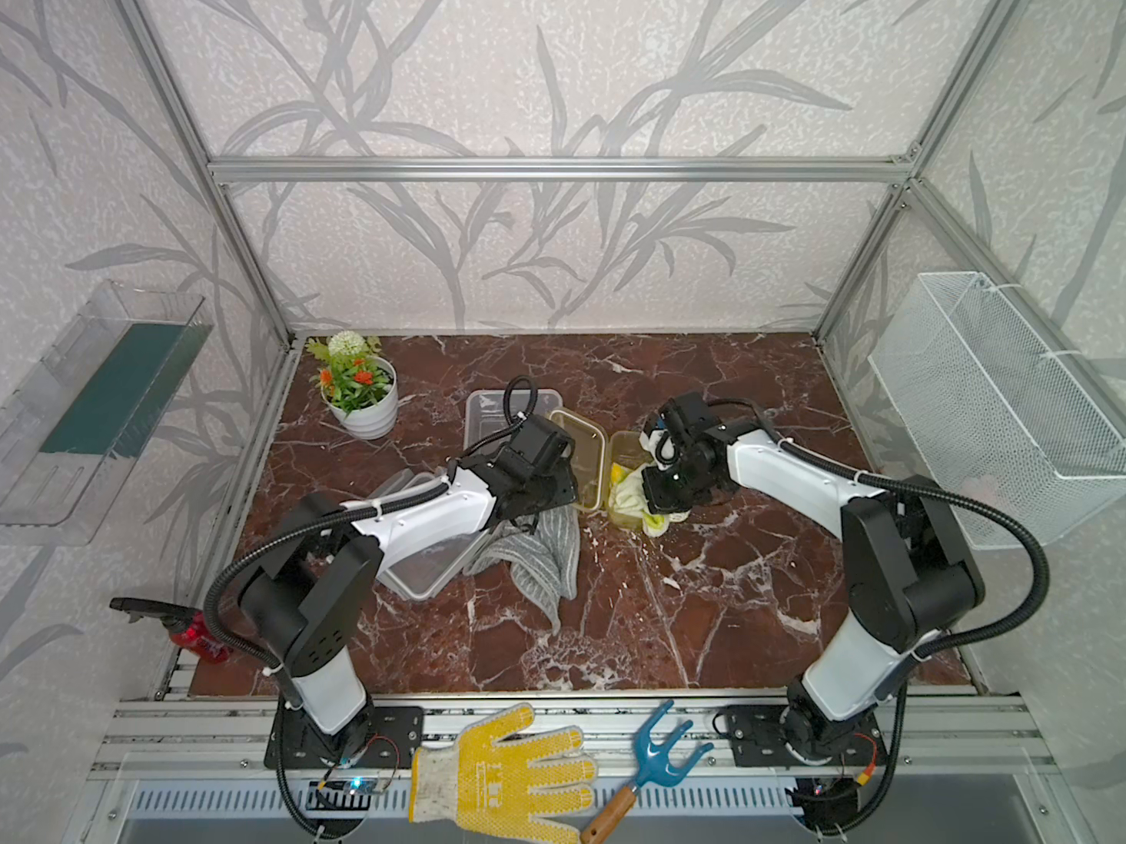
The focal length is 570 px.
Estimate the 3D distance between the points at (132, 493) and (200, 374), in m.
0.241
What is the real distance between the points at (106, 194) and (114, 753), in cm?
74.4
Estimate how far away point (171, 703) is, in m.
0.800
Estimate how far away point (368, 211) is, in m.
1.040
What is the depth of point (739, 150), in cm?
96.6
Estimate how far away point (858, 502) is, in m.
0.506
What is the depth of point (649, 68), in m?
0.860
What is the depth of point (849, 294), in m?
1.154
